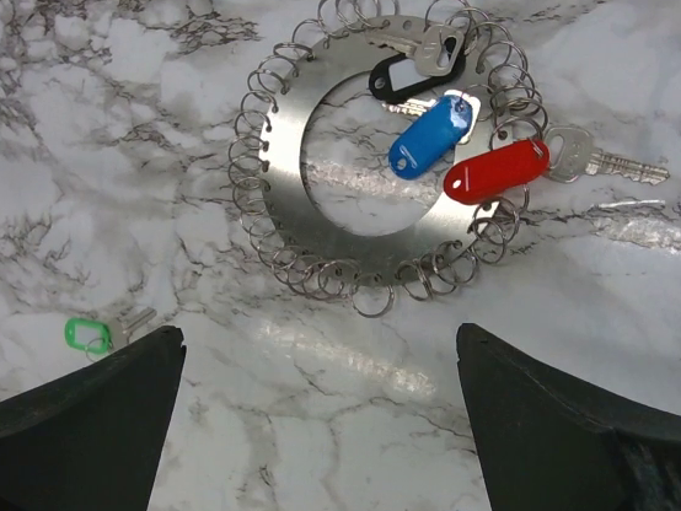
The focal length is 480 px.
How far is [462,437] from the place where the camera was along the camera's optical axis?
242 millimetres

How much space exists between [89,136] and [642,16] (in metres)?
0.340

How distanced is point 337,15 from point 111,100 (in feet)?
0.574

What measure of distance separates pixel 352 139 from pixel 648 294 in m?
0.161

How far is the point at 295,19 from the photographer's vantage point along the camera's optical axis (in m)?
0.278

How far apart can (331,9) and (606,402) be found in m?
0.251

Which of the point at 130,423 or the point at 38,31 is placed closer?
the point at 130,423

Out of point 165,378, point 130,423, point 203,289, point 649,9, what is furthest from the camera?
point 203,289

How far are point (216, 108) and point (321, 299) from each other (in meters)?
0.136

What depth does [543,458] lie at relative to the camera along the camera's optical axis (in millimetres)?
86

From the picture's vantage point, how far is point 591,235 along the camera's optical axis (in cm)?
21.8

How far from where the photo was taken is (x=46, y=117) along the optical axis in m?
0.365

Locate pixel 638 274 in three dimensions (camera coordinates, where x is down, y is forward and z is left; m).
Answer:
(0.008, 0.211, -0.131)

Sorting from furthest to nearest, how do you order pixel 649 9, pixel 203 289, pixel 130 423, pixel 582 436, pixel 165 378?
pixel 203 289, pixel 649 9, pixel 165 378, pixel 130 423, pixel 582 436

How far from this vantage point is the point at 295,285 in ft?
0.917

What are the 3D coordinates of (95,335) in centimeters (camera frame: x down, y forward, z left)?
(5.8, 34.3, 17.7)

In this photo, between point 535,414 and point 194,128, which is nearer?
point 535,414

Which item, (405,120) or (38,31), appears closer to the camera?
(405,120)

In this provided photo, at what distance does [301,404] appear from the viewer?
27.9 centimetres

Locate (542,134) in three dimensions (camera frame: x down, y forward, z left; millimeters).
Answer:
(-55, 221, -92)

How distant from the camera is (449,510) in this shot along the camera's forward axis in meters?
0.245

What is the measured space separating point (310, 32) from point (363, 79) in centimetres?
4.4

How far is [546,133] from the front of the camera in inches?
8.84
